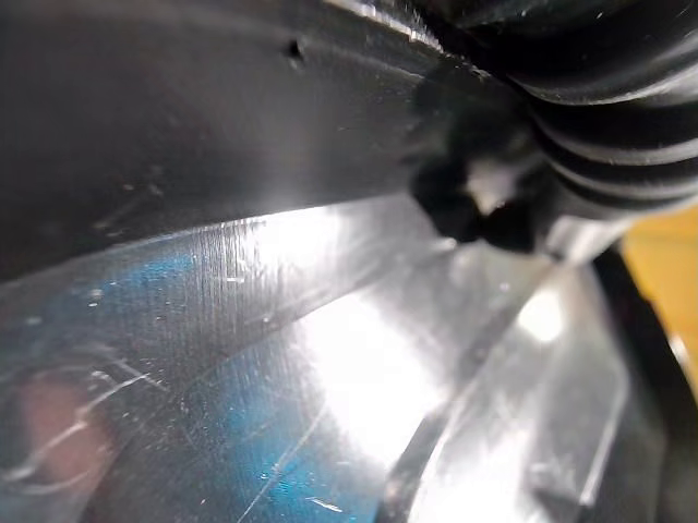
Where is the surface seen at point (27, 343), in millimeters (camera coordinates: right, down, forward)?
(-109, 24, 108)

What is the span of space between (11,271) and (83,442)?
7.6cm

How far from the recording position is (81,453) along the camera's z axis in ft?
0.367

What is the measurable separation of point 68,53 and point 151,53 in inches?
0.69

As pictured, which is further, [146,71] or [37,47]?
[146,71]

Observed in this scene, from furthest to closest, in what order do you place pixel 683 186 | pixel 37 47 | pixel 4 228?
pixel 683 186, pixel 4 228, pixel 37 47

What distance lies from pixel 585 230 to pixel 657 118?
0.111 ft

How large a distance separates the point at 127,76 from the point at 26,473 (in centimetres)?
10.2

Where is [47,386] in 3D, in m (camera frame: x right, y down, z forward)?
(-0.107, 0.039, 0.113)

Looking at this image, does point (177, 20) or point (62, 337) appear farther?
point (62, 337)

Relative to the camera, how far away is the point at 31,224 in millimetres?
104

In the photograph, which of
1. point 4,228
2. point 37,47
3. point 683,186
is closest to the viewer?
point 37,47

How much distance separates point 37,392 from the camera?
0.109m

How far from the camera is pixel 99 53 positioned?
0.077 meters

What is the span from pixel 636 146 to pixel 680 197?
2.1 centimetres

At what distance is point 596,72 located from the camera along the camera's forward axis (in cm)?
6.0

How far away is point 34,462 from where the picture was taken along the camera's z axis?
0.277ft

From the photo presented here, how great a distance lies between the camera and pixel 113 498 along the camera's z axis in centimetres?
10.9

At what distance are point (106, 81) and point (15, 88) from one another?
0.045 meters

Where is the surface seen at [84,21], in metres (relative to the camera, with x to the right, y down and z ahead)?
(-0.035, -0.032, 0.041)

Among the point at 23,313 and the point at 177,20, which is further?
the point at 23,313

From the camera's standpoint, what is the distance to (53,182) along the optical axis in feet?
0.332

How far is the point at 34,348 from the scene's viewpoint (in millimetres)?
111
